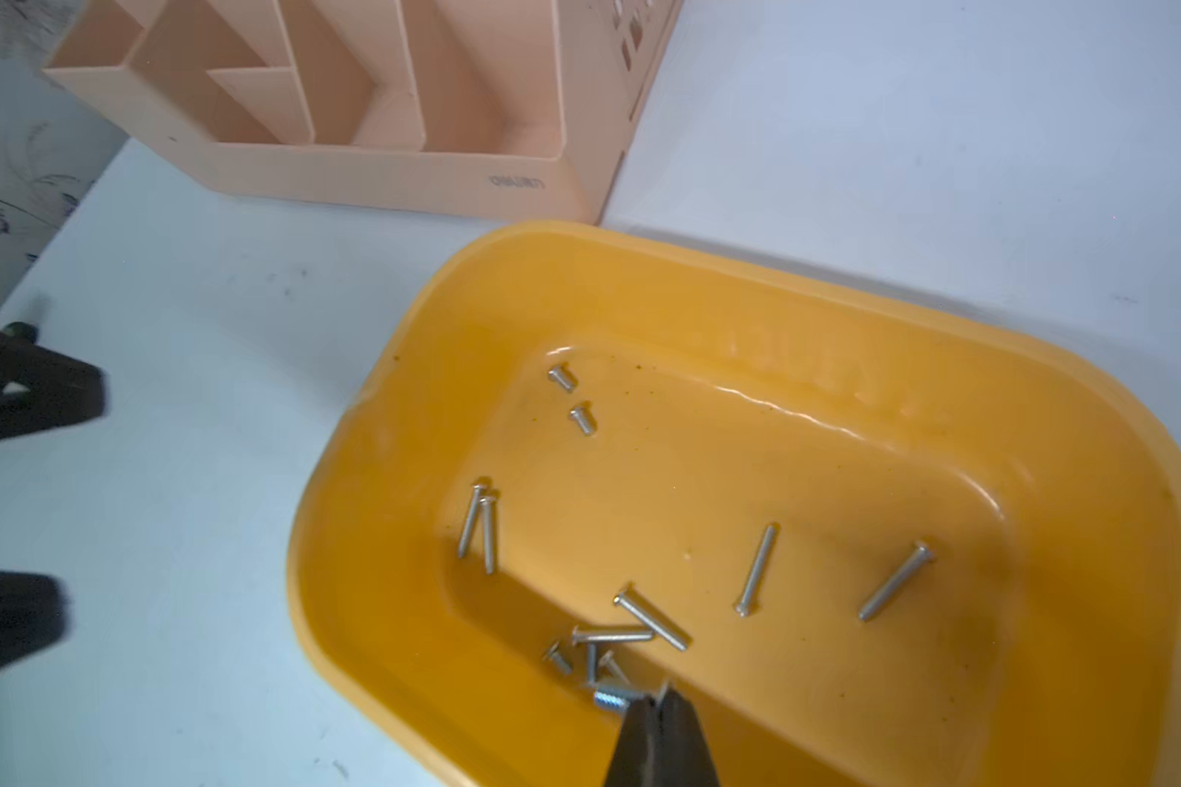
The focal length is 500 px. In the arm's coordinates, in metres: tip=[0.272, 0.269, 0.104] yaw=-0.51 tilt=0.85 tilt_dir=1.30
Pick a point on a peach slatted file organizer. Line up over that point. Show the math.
Peach slatted file organizer: pixel (440, 106)
Where the gripper would land: (716, 687)
Error right in the image ≈ -0.126 m
Error up in the image ≈ 0.254 m
Image right, in the arm's axes = (cos(yaw), sin(yaw)) = (cos(-0.51), sin(-0.51)) = (0.873, -0.488)
Image up, in the arm's axes = (-sin(yaw), cos(yaw)) = (0.488, 0.873)
Move = error right × image right + error up × image up = -0.126 × (0.873, -0.488) + 0.254 × (0.488, 0.873) = (0.014, 0.283) m
Goal = tip + move = (0.272, 0.269) + (0.014, 0.283) = (0.286, 0.552) m
Distance to move = √(0.014² + 0.283²) = 0.283 m
Lined up already (within 0.02 m)? 0.283 ≥ 0.02, so no
